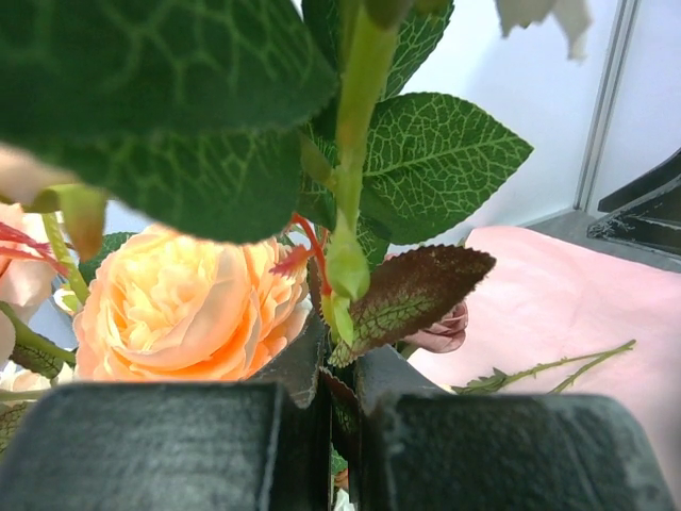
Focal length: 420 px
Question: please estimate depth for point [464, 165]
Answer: 10.7 centimeters.

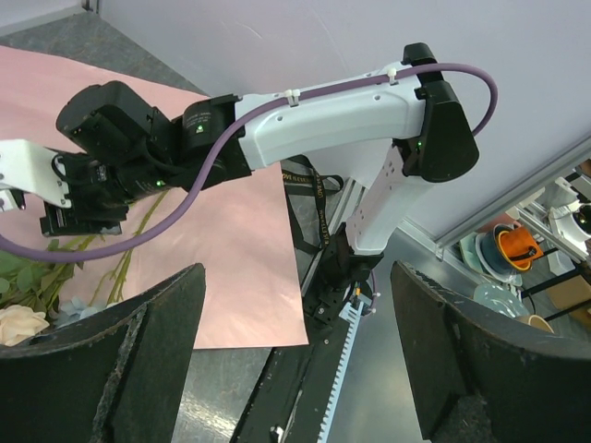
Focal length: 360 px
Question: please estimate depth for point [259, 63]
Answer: 79.5 centimeters.

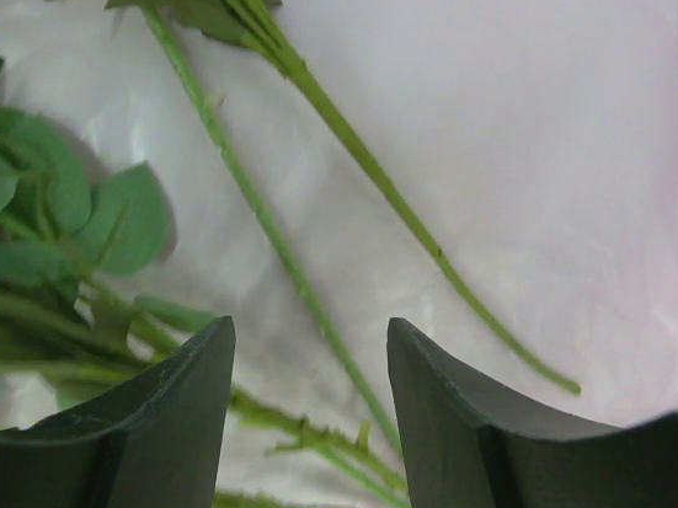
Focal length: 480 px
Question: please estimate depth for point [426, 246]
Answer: 20.9 centimeters.

